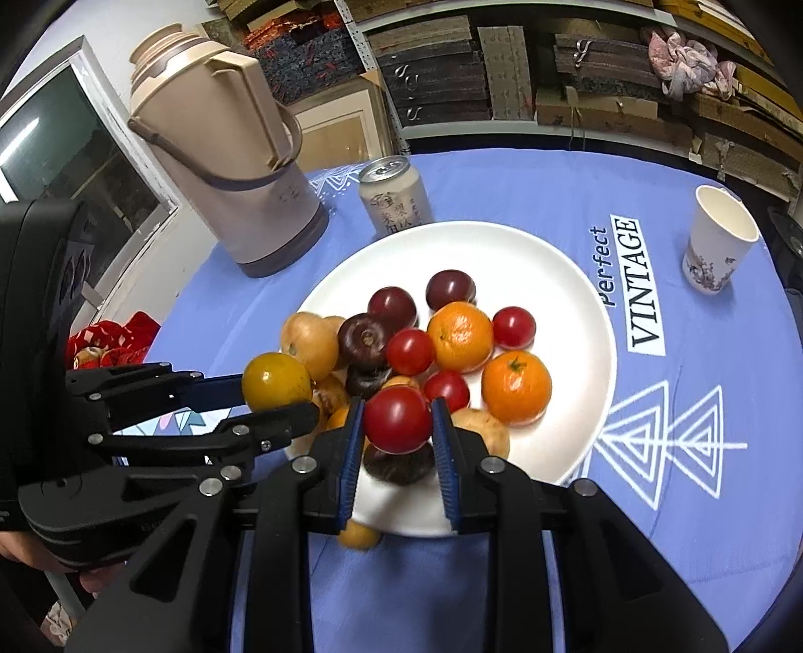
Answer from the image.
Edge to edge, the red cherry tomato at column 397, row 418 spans 1 inch.
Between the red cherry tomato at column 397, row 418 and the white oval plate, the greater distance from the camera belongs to the white oval plate.
